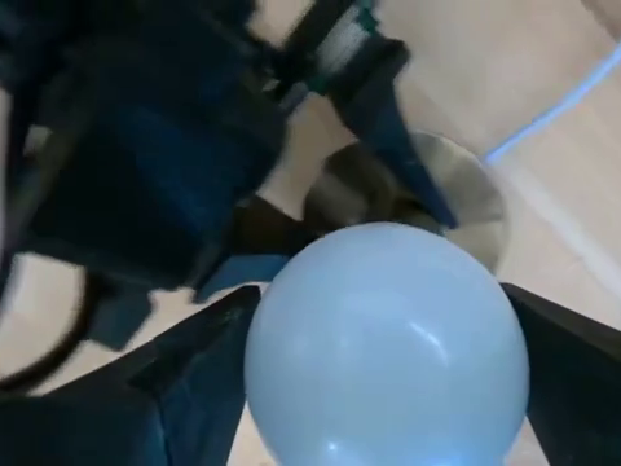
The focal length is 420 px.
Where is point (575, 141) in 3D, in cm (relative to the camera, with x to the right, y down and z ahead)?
(12.5, -4.3, 18.8)

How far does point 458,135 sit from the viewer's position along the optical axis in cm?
19.9

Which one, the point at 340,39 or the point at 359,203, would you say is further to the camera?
the point at 359,203

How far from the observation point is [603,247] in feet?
0.645

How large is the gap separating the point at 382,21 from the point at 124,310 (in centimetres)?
16.5

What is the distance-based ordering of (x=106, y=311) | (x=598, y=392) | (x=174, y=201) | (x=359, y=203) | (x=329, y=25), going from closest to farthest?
(x=598, y=392) < (x=174, y=201) < (x=329, y=25) < (x=106, y=311) < (x=359, y=203)

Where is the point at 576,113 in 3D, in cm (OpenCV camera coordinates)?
(12.4, -5.6, 18.5)

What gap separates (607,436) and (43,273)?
300mm

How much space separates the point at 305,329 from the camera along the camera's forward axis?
7.9 cm

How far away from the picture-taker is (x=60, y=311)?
0.914ft

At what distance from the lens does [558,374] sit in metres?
0.077

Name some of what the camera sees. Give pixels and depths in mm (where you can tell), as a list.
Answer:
- thin white cord [591,79]
- bulb [384,344]: 75 mm

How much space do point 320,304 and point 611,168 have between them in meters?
0.183

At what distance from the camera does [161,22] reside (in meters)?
0.079

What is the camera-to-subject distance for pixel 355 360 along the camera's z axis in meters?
0.076

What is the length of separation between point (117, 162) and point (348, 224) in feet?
0.327

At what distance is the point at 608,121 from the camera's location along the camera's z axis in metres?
0.182

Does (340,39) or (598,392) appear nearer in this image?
(598,392)
